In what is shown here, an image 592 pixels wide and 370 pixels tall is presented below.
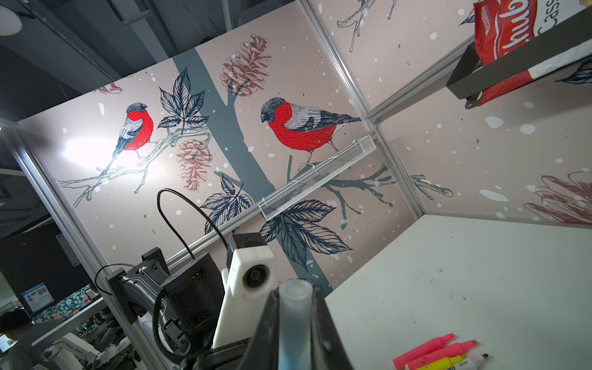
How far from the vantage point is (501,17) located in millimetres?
333

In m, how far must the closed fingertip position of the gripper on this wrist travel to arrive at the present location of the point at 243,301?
0.088

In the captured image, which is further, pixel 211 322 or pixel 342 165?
pixel 342 165

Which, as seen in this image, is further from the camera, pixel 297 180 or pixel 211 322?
pixel 297 180

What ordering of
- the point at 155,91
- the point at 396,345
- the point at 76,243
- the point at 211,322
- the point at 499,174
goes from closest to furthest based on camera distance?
1. the point at 211,322
2. the point at 396,345
3. the point at 499,174
4. the point at 76,243
5. the point at 155,91

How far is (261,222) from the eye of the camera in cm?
73.9

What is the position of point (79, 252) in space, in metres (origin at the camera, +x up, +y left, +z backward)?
(-0.187, 0.608, -0.585)

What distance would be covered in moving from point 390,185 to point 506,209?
0.345m

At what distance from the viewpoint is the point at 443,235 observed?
0.632 m

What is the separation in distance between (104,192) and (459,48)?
1.014 m

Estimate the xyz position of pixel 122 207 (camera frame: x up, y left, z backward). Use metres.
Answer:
(-0.075, 0.542, -0.652)

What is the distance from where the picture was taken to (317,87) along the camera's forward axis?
819 mm

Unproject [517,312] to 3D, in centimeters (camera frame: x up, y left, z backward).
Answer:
(-20.9, -38.0, -35.5)

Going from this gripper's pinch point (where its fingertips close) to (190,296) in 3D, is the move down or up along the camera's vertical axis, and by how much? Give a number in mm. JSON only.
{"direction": "down", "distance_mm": 60}

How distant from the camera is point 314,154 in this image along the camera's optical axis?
2.625 ft

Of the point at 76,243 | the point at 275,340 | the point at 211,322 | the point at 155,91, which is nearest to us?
the point at 275,340

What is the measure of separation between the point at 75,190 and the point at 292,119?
719mm

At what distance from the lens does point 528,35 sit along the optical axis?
299 mm

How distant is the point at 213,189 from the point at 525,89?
83.8 cm

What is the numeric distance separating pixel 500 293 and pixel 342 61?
31.42 inches

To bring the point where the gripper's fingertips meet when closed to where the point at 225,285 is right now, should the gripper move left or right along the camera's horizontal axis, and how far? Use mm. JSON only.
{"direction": "left", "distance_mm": 56}

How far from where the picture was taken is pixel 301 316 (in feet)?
0.248

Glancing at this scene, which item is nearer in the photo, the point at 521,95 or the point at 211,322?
the point at 211,322

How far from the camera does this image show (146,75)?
0.694m

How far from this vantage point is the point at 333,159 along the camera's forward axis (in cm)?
73.6

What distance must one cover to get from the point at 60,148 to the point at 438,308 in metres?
1.085

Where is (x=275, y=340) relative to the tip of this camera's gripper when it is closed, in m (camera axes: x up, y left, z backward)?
(0.004, 0.005, 0.030)
